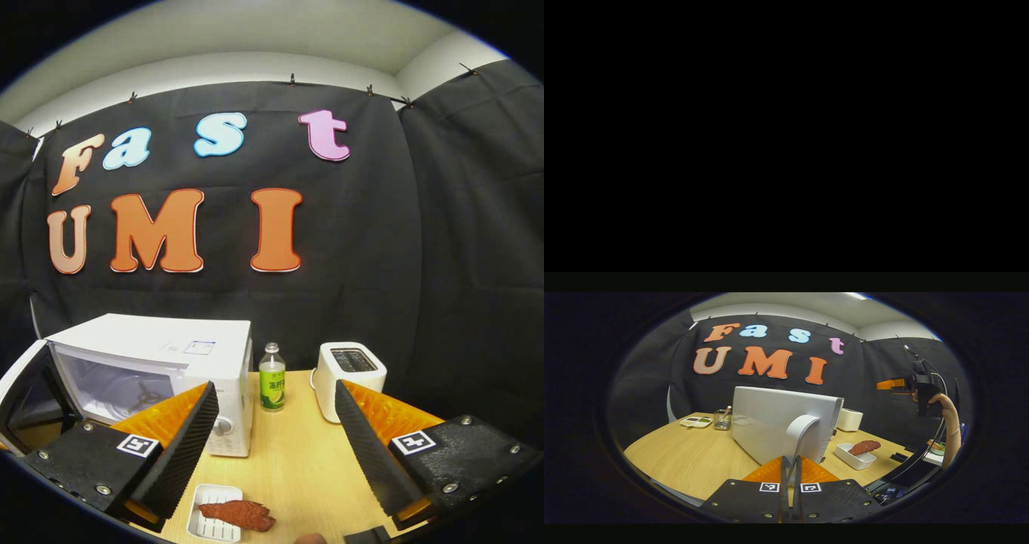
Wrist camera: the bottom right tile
<question>Which object lies further away from the lens, the small sauce dish located at 696,421 or the white tray located at 854,457? Return JSON.</question>
<answer>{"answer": "small sauce dish"}</answer>
<question>Ranking the toaster located at 849,419 and the white door handle located at 799,432 by distance from the camera, which comes out farther? Return JSON.</question>
<answer>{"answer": "toaster"}</answer>
<question>is the spot at pixel 706,401 further away than 30 cm from cam
Return JSON.</question>
<answer>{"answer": true}</answer>
<question>What is the depth value of the microwave door located at 779,421? Give it in centimetres. Return JSON.</question>
<answer>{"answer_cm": 20}</answer>
<question>What's the z-distance of the spot at pixel 857,404 from the camera? Give it in centimetres. Return JSON.</question>
<answer>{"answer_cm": 108}</answer>
